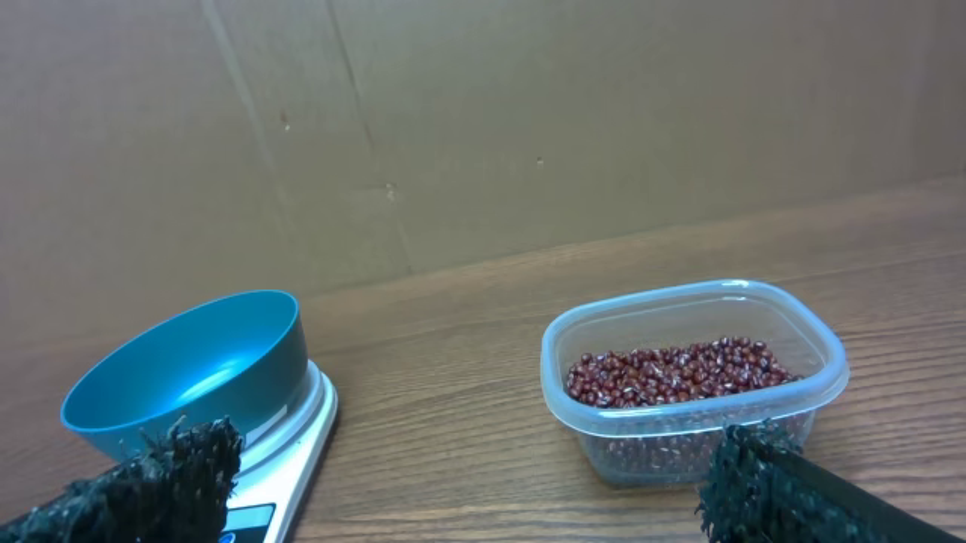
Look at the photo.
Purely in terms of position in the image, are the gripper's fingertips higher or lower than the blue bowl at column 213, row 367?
lower

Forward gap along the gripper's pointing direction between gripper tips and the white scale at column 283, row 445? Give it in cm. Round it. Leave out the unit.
20

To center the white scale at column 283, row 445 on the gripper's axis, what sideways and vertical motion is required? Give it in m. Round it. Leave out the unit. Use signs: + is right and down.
(-0.14, 0.19)

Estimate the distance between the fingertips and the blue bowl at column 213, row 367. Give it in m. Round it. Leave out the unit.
0.42

